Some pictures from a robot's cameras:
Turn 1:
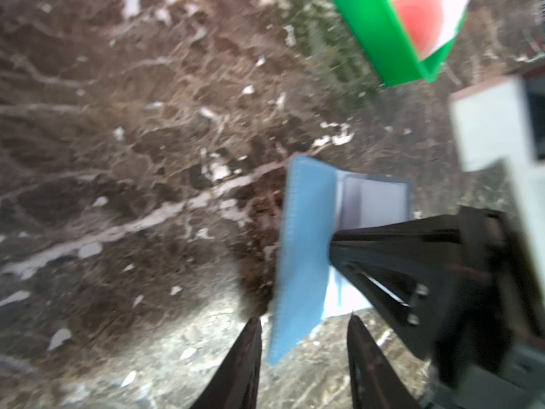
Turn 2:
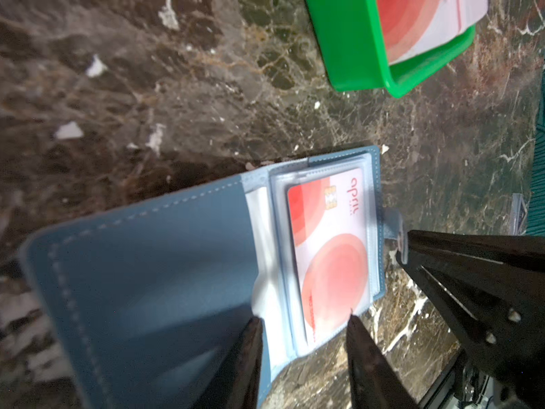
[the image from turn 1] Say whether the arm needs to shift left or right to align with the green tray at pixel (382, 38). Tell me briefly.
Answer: Should be right.
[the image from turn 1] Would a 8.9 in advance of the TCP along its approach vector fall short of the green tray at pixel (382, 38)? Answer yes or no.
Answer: no
